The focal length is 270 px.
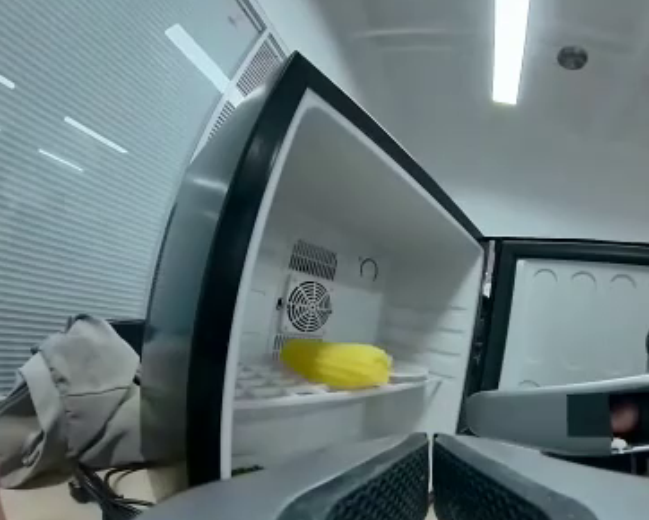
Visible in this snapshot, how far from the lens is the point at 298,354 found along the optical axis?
1.077ft

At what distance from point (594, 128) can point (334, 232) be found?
304.8 cm

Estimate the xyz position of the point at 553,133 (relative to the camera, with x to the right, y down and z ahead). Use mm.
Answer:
(2215, -1450, 2052)

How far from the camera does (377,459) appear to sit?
0.251 feet

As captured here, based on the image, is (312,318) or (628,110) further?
(628,110)

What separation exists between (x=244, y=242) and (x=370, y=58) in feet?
9.031

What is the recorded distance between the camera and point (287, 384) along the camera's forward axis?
0.273 meters

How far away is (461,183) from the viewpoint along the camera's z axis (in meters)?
2.602

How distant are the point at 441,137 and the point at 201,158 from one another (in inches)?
126.48

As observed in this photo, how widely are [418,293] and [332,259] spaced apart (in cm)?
17.0

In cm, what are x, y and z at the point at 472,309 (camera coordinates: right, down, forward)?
(23.6, 7.8, 38.8)

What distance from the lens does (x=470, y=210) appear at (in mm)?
2468

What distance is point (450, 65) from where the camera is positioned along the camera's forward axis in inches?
77.90

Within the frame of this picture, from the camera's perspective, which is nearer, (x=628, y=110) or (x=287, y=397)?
(x=287, y=397)

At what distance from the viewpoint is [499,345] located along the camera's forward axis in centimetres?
33.2

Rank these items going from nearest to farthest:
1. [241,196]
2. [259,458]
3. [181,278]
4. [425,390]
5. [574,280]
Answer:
[241,196] < [181,278] < [574,280] < [259,458] < [425,390]

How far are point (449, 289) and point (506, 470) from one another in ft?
1.351

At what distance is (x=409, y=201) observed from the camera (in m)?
0.314

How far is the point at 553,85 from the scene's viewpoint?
61.89 inches

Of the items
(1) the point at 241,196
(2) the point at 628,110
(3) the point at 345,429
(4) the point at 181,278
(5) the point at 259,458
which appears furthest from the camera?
(2) the point at 628,110

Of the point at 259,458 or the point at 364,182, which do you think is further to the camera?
the point at 259,458

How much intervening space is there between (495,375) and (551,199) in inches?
101.44

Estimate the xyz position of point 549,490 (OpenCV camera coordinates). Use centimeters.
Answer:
(5.3, 6.0, 3.8)
